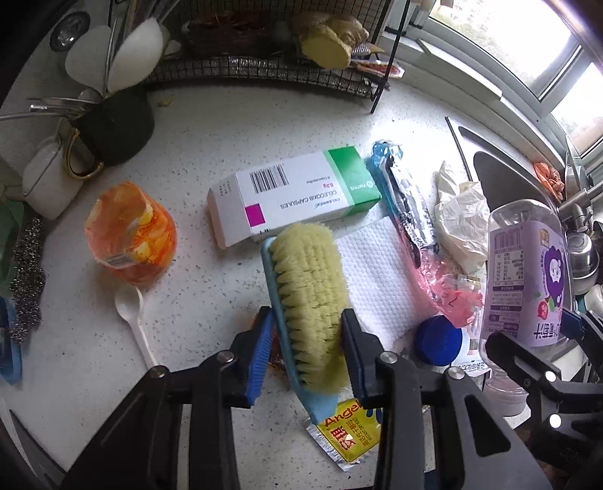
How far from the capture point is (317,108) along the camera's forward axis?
0.223 metres

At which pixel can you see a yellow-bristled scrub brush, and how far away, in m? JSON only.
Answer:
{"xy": [305, 298], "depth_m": 0.104}

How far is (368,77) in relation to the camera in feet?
0.640

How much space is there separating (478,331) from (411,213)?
13.9cm

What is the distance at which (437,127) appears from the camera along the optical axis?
25.9 cm

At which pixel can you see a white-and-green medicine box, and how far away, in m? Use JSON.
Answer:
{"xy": [294, 196], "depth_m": 0.157}

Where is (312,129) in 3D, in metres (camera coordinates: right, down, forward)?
(0.008, -0.126, 0.210)

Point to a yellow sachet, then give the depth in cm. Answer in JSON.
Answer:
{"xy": [349, 430], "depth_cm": 13.0}

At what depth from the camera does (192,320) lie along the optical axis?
141mm

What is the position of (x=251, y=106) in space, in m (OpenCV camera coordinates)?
(-0.058, -0.161, 0.211)

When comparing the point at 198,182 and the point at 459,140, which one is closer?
the point at 198,182

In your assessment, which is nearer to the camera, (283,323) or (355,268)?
(283,323)

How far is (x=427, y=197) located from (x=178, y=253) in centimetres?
23.4

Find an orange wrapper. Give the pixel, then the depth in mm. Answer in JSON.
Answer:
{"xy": [130, 241], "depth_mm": 101}

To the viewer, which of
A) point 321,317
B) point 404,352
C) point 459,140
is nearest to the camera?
point 321,317

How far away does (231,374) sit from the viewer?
70 millimetres

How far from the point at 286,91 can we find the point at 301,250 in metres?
0.225

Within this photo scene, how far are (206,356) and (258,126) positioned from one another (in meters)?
0.209

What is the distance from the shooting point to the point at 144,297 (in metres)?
0.139

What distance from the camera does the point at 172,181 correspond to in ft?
0.559

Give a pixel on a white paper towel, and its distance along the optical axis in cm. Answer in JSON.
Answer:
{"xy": [377, 271], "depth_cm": 17.3}

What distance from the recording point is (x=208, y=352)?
0.448 feet

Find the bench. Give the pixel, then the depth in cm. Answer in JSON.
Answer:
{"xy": [196, 158], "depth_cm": 18.0}
